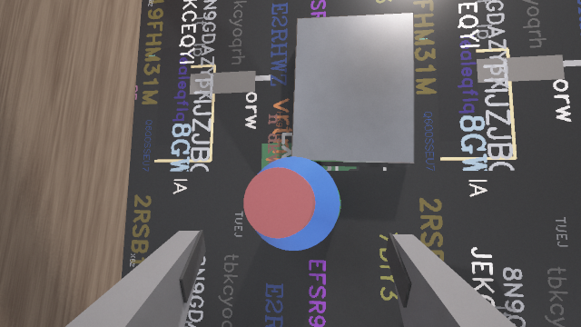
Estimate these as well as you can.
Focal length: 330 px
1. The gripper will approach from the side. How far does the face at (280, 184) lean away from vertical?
approx. 90°
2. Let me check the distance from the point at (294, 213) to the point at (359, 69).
approx. 152 mm
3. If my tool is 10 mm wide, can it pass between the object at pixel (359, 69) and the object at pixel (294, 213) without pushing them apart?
no
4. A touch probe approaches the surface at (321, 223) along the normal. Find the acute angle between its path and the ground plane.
approx. 25°
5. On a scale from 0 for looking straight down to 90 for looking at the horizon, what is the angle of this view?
approx. 12°
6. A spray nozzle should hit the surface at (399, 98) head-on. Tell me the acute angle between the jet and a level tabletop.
approx. 90°
